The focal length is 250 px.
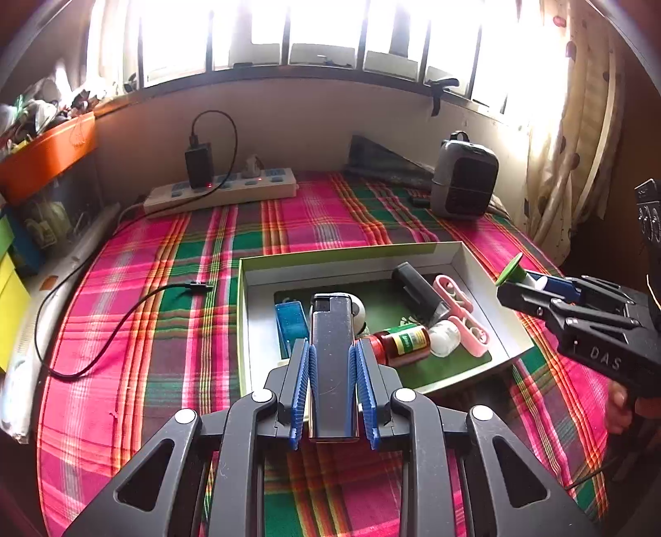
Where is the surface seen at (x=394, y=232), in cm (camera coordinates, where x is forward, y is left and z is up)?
(33.2, -8.7, 6.5)

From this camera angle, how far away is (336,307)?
0.451ft

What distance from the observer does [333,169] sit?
0.489 meters

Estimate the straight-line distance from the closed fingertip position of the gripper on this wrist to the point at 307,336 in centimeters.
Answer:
5.9

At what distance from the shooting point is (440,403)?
0.560ft

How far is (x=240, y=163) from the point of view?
1.397ft

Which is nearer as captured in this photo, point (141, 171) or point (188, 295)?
point (188, 295)

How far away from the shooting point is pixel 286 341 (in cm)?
18.4

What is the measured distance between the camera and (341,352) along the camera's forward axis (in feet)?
0.387

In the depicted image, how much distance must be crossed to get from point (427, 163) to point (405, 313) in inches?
16.81

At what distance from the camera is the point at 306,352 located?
0.109 meters

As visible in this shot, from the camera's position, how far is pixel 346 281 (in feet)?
0.839

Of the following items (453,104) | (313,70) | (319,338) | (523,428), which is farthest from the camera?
(453,104)

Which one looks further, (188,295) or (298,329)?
(188,295)

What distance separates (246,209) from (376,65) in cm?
38.7

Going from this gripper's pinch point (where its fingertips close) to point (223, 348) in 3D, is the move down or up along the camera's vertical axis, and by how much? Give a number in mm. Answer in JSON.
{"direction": "down", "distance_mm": 21}

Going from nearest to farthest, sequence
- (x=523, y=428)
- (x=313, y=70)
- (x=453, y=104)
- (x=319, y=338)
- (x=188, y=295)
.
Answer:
(x=319, y=338), (x=523, y=428), (x=188, y=295), (x=313, y=70), (x=453, y=104)

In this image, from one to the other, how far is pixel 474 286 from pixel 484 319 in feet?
0.129

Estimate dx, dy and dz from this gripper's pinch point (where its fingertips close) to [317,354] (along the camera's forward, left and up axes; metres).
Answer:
(-0.013, 0.006, 0.000)

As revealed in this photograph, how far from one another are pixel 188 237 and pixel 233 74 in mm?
305

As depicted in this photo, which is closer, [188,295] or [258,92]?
[188,295]

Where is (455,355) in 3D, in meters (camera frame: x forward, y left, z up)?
(0.202, -0.112, -0.067)

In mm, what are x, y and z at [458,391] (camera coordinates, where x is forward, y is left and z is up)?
(177, -106, -92)

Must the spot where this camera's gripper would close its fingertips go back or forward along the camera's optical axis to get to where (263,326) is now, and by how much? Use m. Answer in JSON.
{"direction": "forward", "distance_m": 0.080}

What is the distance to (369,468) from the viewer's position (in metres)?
0.135

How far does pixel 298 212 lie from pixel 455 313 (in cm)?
25.1

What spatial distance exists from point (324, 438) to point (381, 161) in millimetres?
486
